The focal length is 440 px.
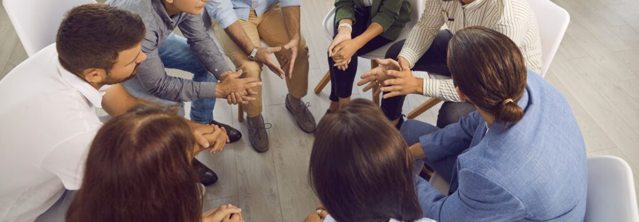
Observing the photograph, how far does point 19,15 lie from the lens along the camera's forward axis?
4.88 feet

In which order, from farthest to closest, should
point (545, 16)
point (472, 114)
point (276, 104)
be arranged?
point (276, 104) → point (545, 16) → point (472, 114)

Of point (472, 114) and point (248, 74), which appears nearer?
point (472, 114)

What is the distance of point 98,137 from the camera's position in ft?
2.93

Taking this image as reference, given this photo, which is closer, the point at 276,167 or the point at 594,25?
the point at 276,167

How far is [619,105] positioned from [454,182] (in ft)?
5.17

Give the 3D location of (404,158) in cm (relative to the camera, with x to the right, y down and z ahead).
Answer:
(18, 10, 92)

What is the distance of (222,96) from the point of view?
6.04ft

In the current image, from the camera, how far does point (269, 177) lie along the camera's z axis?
2080 mm

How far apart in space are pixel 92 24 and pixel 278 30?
1001mm

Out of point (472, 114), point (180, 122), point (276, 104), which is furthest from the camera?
point (276, 104)

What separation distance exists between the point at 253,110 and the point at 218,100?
0.44m

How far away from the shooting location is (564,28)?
5.35 feet

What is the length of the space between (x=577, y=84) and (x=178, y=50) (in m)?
2.14

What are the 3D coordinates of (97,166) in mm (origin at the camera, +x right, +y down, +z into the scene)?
(-426, 105, 854)

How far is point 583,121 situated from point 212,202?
1.88 metres

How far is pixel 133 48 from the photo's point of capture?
4.53 feet

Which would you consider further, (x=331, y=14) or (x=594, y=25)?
(x=594, y=25)

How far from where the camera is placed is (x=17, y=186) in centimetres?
124

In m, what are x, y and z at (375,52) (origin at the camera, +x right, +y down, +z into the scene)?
(0.26, -0.27, 2.07)

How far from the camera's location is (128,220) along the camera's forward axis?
88 centimetres

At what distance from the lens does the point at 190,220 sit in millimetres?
989

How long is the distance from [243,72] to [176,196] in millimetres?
1145
